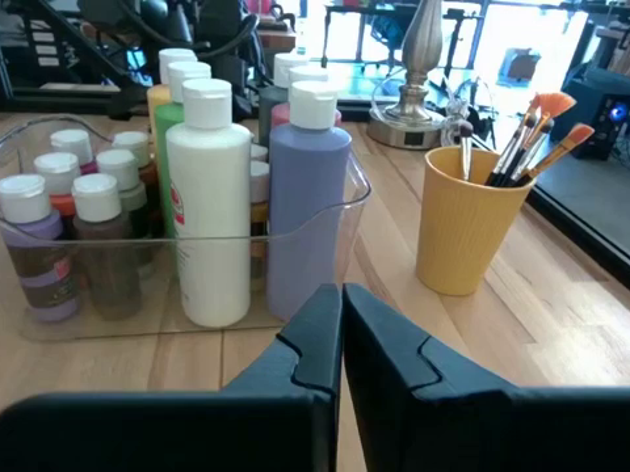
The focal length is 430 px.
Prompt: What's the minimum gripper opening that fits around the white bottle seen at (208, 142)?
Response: 1.8 inches.

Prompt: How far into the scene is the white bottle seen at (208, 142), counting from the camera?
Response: 9.0 inches.

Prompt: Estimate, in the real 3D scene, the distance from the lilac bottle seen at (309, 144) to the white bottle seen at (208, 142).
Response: 2.2 inches.

